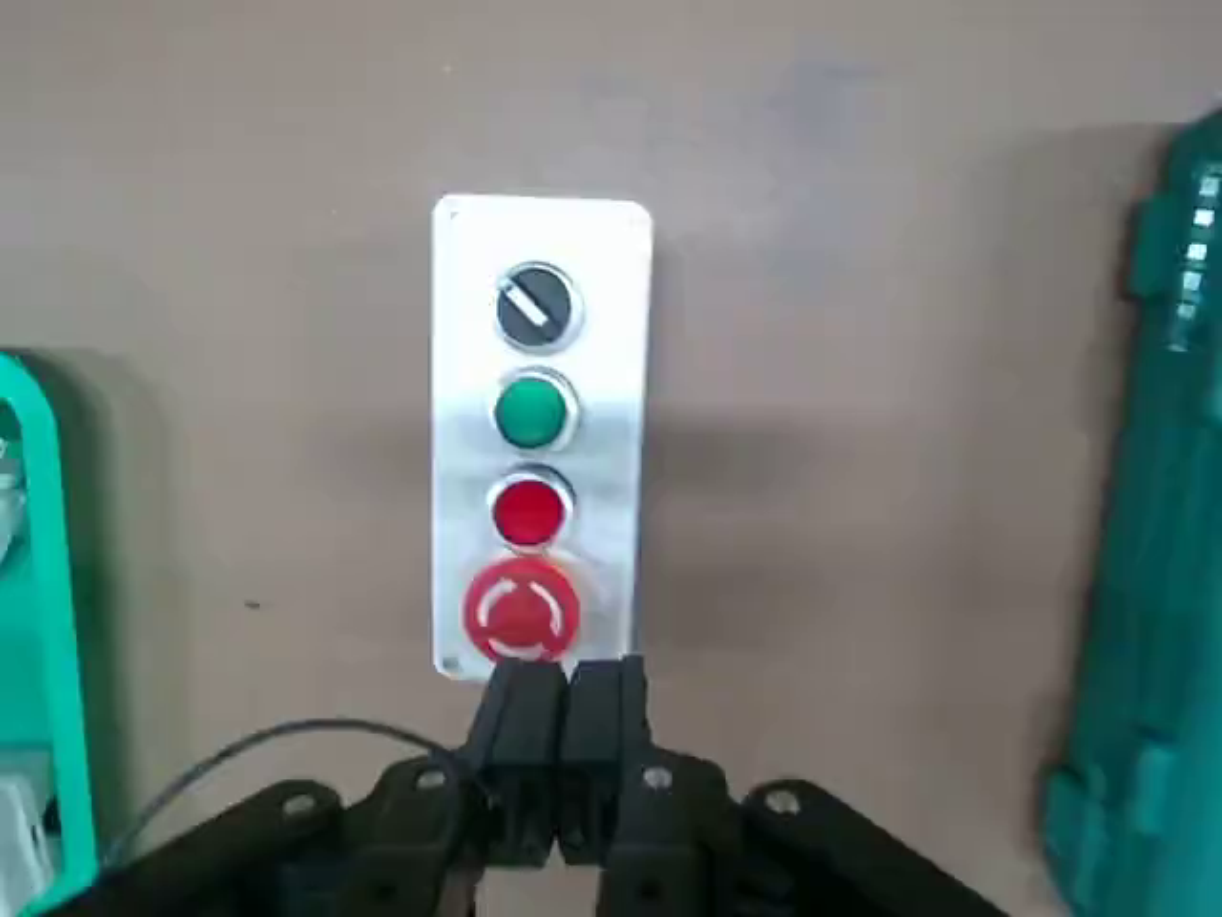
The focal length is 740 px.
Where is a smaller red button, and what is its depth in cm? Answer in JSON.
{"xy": [527, 505], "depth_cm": 24.4}
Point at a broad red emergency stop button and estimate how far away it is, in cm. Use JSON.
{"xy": [524, 606], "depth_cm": 24.2}
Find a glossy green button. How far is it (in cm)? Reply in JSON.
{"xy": [531, 409], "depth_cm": 23.7}
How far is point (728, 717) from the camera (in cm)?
34.2
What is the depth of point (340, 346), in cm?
31.4
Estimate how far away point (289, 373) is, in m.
0.317
